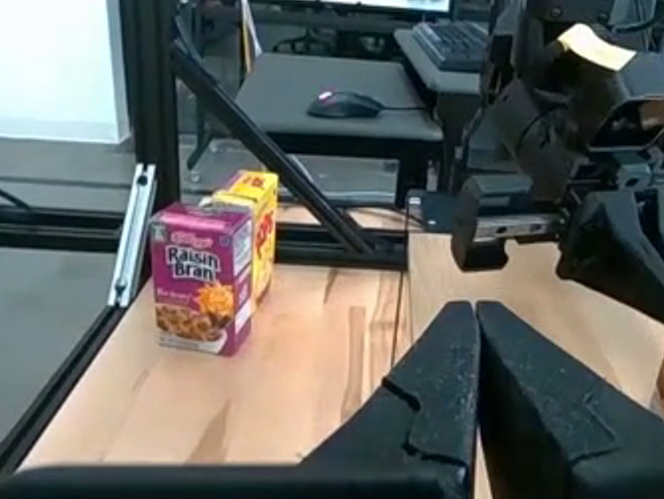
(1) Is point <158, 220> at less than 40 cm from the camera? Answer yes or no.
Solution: No.
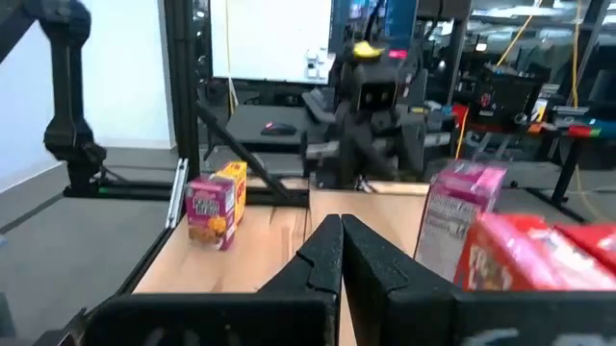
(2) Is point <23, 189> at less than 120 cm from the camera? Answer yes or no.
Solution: No.
